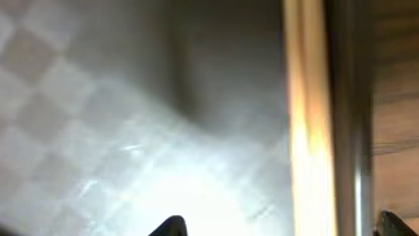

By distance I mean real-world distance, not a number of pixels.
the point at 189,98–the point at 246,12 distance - 1in
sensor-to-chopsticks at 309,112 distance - 5in
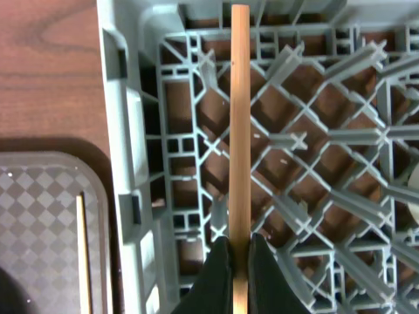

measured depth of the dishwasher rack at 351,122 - 10in
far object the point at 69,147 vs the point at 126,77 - the point at 69,147
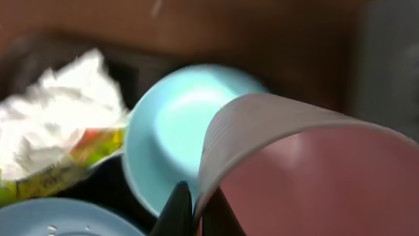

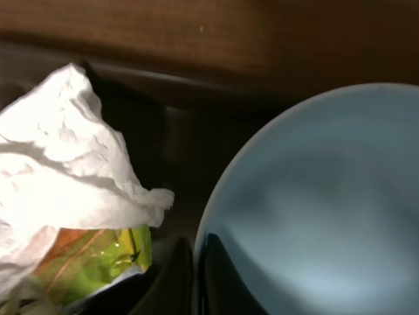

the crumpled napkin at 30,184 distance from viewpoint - 4in
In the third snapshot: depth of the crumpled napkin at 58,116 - 9in
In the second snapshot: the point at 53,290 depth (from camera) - 11in
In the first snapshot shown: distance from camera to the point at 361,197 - 5in
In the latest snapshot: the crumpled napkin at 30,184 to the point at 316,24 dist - 6in
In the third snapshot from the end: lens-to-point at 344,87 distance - 9in
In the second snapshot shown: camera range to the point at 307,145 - 10in
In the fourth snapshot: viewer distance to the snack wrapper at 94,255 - 4in
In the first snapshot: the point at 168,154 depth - 5in
